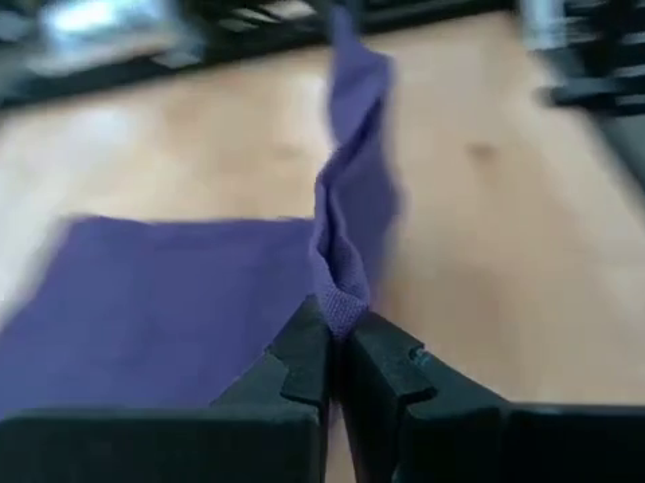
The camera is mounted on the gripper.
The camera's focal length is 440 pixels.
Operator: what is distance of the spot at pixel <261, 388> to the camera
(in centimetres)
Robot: 6.1
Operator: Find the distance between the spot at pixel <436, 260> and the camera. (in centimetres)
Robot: 31.4
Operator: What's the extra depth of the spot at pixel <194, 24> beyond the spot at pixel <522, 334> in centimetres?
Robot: 28.8
